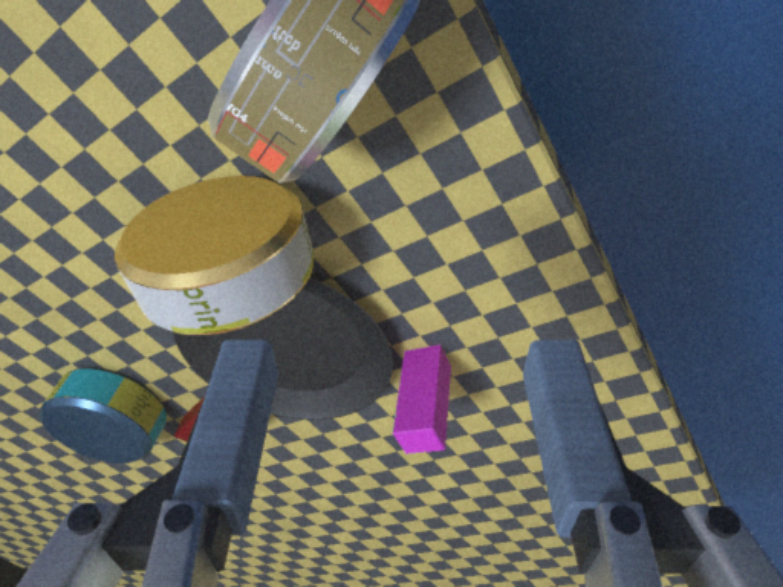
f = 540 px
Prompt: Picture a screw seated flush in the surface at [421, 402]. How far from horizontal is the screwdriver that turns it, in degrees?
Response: 0

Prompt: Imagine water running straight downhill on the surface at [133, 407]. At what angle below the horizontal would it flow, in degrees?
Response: 90

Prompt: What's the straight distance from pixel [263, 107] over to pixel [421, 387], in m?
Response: 0.20

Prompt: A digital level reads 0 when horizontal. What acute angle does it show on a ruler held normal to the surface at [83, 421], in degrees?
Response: 90

